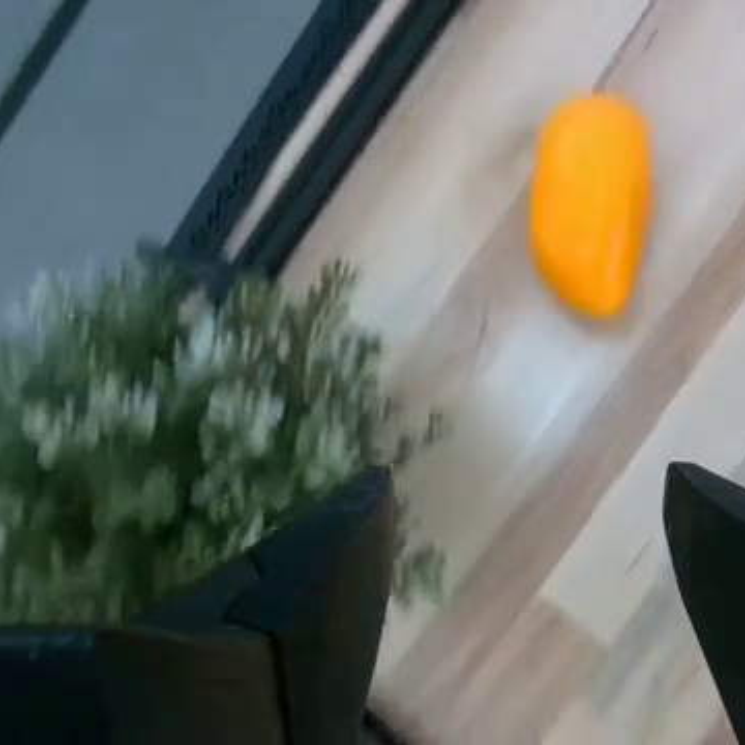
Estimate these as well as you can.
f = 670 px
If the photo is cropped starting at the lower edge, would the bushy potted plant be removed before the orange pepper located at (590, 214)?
yes
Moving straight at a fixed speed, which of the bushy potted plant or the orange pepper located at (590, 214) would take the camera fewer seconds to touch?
the bushy potted plant
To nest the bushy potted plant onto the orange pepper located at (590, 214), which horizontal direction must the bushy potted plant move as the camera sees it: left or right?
right
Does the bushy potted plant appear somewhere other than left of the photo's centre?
no
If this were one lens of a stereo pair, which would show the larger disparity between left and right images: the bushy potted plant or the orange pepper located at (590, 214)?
the bushy potted plant
